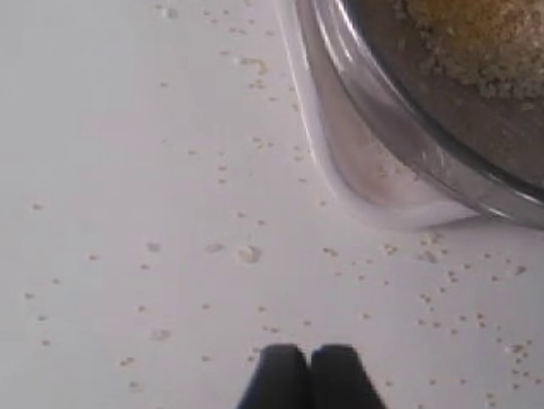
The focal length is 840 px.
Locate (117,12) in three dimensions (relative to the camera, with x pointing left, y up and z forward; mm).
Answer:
(55, 69, 302)

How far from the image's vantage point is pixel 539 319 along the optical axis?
0.307m

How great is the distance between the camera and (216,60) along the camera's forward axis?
0.999 feet

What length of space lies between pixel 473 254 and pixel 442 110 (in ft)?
0.176

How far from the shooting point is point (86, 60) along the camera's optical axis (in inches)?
11.73

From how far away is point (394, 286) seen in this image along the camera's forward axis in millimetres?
301

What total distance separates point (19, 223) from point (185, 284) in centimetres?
5.9

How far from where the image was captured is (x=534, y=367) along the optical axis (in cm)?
30.3

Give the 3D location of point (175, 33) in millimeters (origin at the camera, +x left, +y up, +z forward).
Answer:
(35, 62, 304)

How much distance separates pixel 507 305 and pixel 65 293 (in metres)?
0.156

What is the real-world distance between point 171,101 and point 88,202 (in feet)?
0.151

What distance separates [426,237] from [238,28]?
0.103 m

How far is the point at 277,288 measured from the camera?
0.967 feet

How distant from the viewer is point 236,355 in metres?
0.289

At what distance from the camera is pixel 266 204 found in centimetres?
29.9

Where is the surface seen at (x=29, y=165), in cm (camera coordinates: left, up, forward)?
(8.2, 1.3, 29.0)

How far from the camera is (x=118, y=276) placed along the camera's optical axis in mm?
288

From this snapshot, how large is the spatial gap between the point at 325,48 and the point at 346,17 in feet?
0.132
